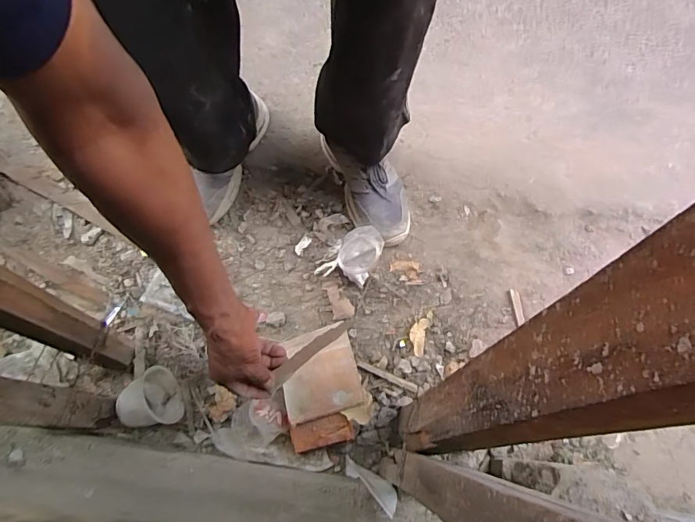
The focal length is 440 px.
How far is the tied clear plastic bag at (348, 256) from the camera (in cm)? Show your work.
Edge pixels: (314, 274), (381, 236)
Physical size ≈ 13.2 cm
Size in pixels = √((381 − 314)² + (274 − 236)²) = 77 px
Depth = focal length × physical size / size in pixels = 440 × 13.2 / 77 = 75.4 cm
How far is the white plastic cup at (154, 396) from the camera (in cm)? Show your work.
Edge pixels: (115, 403), (184, 403)
Physical size ≈ 10.6 cm
Size in pixels = 184 − 115 = 69 px
Depth = focal length × physical size / size in pixels = 440 × 10.6 / 69 = 67.6 cm
